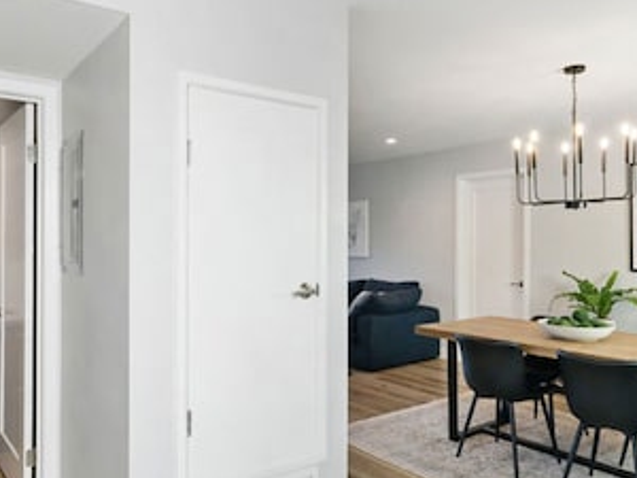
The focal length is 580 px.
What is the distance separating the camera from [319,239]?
2436 millimetres

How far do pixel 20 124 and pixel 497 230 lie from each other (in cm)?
465

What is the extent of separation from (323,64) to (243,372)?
1311 mm

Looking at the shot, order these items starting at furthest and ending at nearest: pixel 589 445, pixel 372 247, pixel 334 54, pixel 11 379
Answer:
pixel 372 247 → pixel 589 445 → pixel 11 379 → pixel 334 54

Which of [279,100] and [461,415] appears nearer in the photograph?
[279,100]

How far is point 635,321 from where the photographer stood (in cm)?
485

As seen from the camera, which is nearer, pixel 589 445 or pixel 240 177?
pixel 240 177

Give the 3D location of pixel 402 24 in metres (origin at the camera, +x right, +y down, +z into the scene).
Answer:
(0.41, -1.05, 2.79)

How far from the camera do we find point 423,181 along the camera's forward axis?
6704mm

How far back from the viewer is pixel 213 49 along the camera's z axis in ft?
7.02

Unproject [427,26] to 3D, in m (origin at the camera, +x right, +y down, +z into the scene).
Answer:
(0.54, -1.05, 2.81)

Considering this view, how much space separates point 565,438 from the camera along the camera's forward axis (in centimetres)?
373

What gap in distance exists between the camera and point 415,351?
19.6 feet

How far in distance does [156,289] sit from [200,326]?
0.22 meters

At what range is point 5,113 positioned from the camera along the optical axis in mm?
3378

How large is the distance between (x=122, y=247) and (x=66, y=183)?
81cm

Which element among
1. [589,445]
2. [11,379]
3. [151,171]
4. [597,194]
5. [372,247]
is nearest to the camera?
[151,171]

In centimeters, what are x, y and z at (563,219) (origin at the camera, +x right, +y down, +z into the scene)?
(226, -18, 531)

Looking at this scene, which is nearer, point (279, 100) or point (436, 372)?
point (279, 100)

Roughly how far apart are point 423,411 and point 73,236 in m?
2.92

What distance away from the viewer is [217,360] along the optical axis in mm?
2162

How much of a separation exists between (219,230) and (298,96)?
2.13 ft

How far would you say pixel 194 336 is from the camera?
210cm
